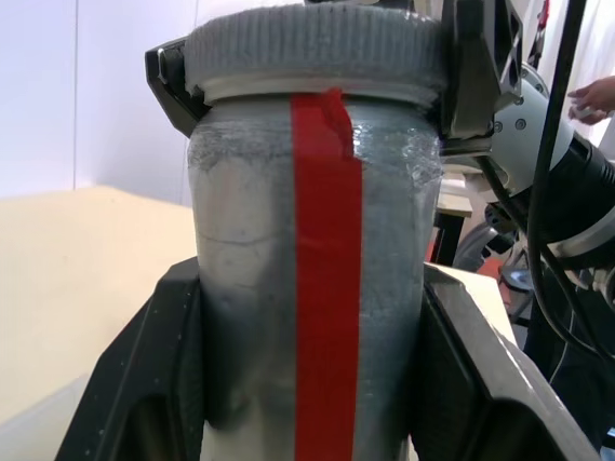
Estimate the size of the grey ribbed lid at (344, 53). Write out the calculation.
Actual size ≈ 4.1 cm
Edges: (185, 50), (442, 55)
Size in pixels = √((442 − 185)² + (55 − 50)²) = 257 px
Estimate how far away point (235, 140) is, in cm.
6.4
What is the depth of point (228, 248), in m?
0.069
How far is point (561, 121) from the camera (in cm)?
21.3
